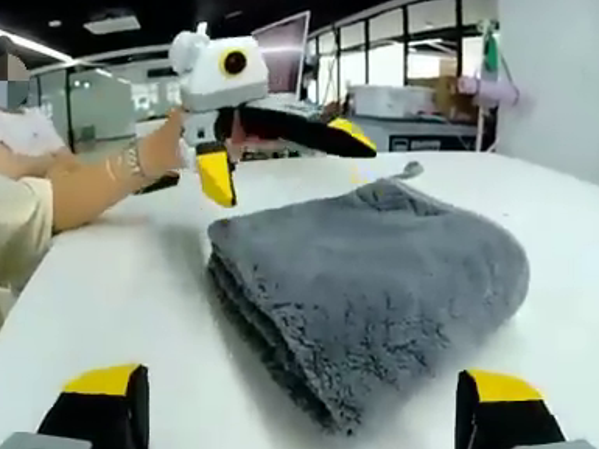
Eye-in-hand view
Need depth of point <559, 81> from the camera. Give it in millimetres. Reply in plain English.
The distance from the camera to point <559, 81> is 1729 millimetres.
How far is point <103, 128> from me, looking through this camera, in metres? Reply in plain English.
Seen from the camera, point <103, 128> lies at a depth of 5.599 metres.
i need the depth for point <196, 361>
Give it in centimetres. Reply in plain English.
Point <196, 361> is at a depth of 17.6 centimetres.
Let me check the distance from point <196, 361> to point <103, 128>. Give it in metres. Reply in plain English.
Going straight from point <196, 361> to point <103, 128> covers 6.975 metres.
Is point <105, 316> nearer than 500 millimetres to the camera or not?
Yes
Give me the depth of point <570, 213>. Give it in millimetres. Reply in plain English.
The estimated depth of point <570, 213> from the camera is 426 millimetres.
